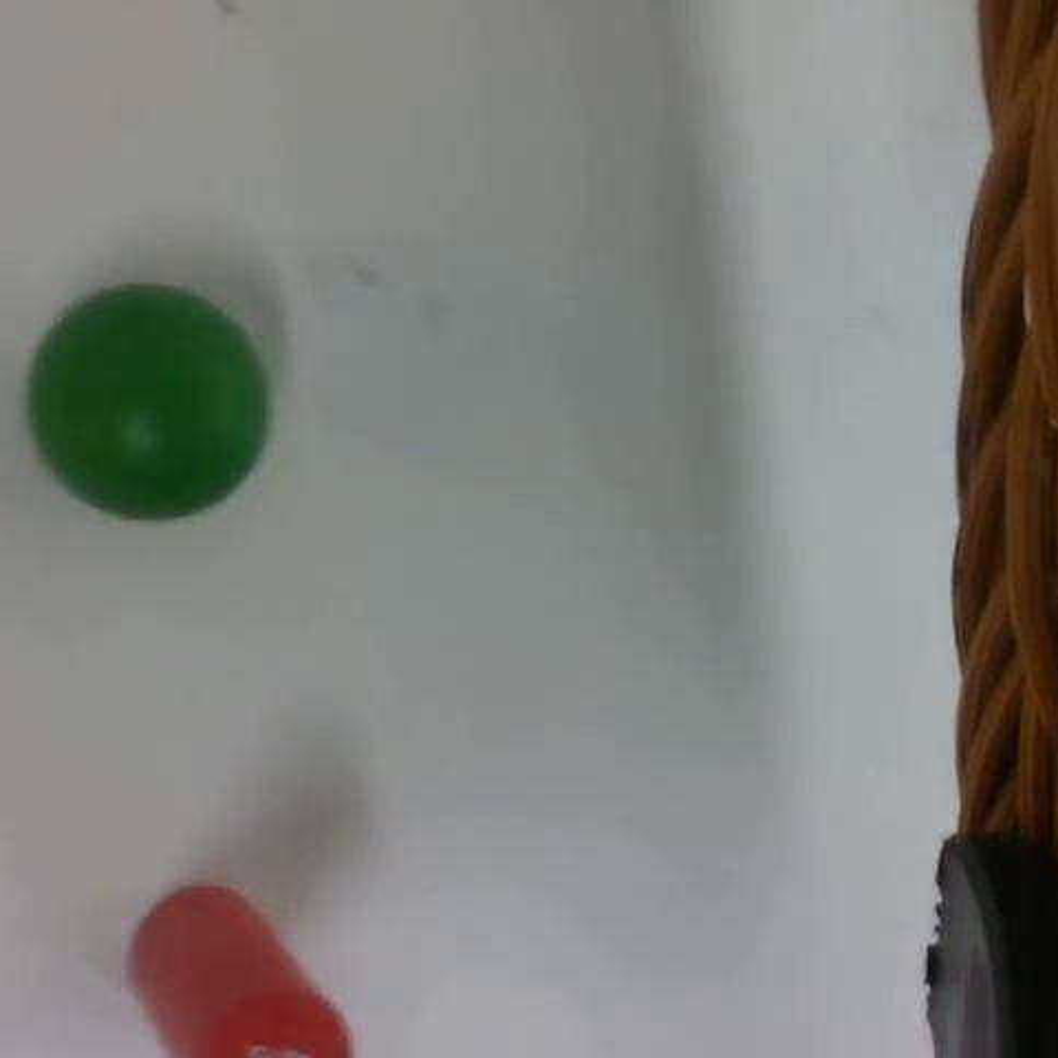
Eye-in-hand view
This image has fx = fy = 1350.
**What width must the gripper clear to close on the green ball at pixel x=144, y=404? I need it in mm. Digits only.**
44

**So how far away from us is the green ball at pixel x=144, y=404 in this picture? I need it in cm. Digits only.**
24.6

